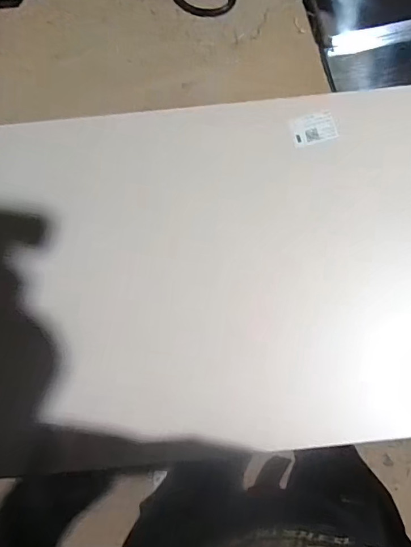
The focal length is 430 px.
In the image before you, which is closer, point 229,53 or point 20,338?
point 229,53

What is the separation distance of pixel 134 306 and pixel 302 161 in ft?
0.991

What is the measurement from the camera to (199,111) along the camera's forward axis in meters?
0.568

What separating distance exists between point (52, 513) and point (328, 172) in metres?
0.530

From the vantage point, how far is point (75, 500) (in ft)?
1.779

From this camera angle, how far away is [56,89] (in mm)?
633

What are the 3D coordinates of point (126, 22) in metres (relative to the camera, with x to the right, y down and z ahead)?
(-0.113, -0.367, 0.630)

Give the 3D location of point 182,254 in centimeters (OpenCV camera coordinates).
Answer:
(-3.1, -2.9, 61.7)

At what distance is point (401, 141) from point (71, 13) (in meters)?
0.514

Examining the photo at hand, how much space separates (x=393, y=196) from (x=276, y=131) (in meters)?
0.193

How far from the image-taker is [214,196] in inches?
23.94

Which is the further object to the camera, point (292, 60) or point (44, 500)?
point (292, 60)

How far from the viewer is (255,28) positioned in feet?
1.961

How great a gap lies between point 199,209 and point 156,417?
0.927 feet

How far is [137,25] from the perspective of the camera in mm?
626

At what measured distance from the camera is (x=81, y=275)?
0.584 meters

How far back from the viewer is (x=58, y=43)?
2.095ft

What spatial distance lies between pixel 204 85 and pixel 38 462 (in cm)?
51.8

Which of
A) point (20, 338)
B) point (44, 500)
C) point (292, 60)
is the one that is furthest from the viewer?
point (20, 338)

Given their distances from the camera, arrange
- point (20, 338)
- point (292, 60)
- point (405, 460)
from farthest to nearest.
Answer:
point (405, 460), point (20, 338), point (292, 60)

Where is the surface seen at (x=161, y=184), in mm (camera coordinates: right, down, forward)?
(-57, -123, 595)

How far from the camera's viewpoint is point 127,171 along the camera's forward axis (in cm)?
58.3

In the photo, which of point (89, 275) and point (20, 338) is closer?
point (89, 275)
